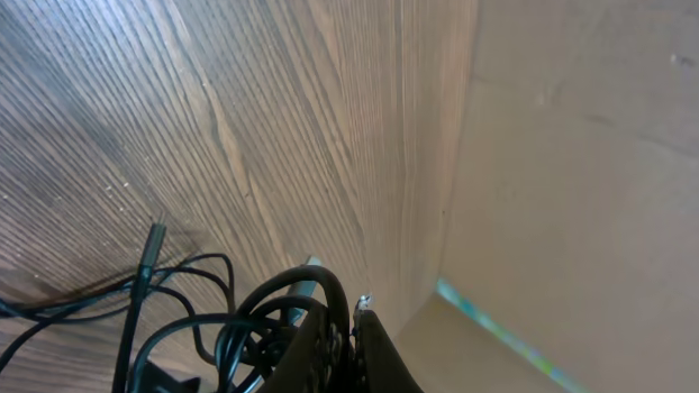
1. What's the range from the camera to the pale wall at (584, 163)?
51.4 cm
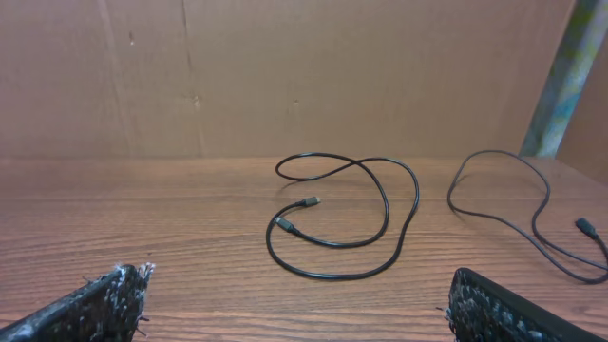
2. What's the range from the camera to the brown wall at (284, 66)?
56.7 cm
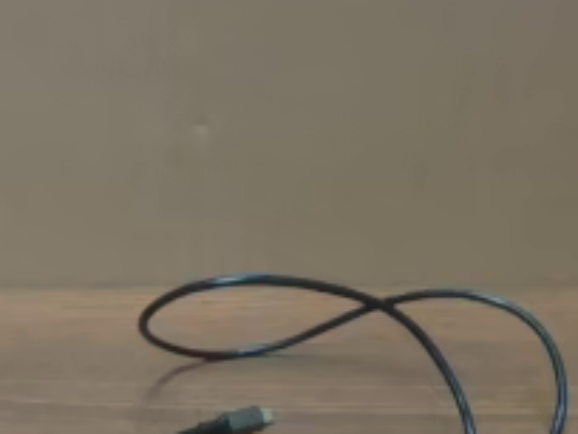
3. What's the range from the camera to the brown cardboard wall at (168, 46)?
58.6 cm
